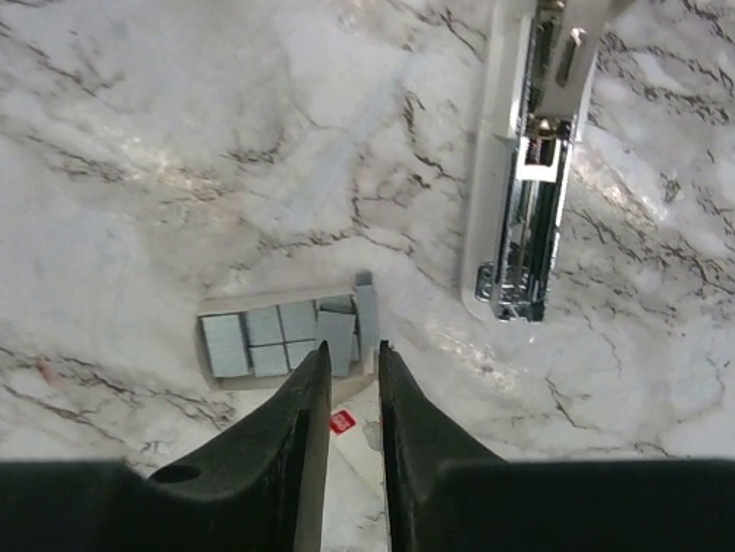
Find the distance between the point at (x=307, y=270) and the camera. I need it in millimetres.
200 mm
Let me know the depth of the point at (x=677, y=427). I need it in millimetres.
220 mm
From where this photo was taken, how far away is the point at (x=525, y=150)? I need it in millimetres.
161 mm
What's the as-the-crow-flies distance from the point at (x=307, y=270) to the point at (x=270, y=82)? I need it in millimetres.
62 mm
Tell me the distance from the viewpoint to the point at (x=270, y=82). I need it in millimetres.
180 mm
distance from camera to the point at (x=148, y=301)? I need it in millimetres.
204 mm
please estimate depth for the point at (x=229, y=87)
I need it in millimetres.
180 mm
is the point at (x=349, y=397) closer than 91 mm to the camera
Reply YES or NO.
NO
